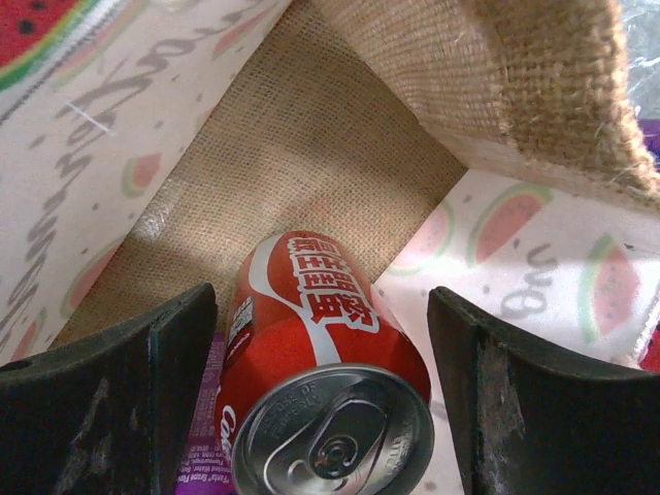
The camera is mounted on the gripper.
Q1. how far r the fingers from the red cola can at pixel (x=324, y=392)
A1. Close to 54 mm.

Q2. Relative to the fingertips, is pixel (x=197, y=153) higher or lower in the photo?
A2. In the photo, pixel (x=197, y=153) appears higher than the fingertips.

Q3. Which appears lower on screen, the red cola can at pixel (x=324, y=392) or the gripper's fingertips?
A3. The red cola can at pixel (x=324, y=392) is lower in the photo.

